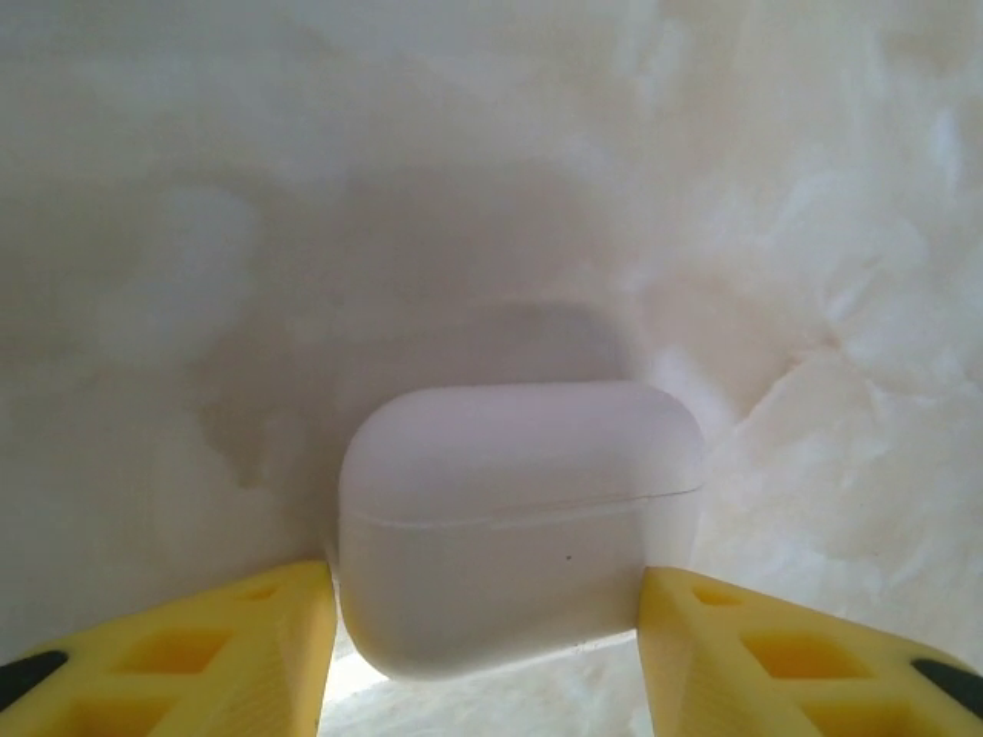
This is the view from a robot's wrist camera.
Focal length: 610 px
will need to grip the white charging case, how wide is it
[millimeters]
Answer:
52 millimetres.
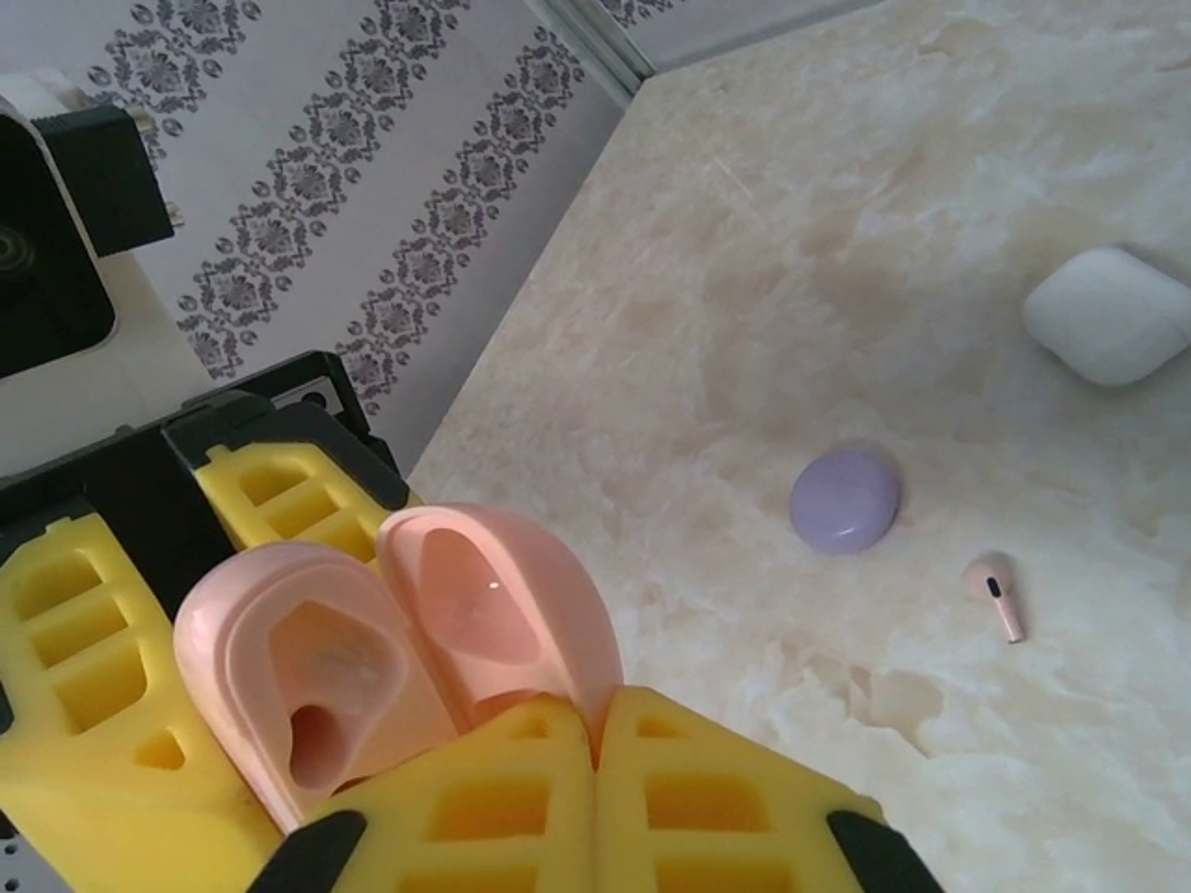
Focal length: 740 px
will need to grip the lilac oval case, how wide is it
[millimeters]
Answer:
46 millimetres.
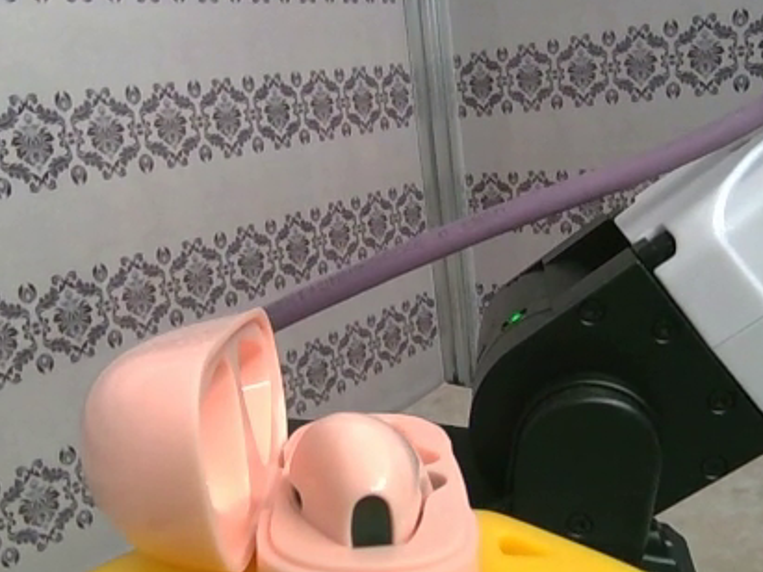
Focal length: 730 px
will need to grip the seated earbud, how wide is it
[millimeters]
Answer:
13 millimetres.
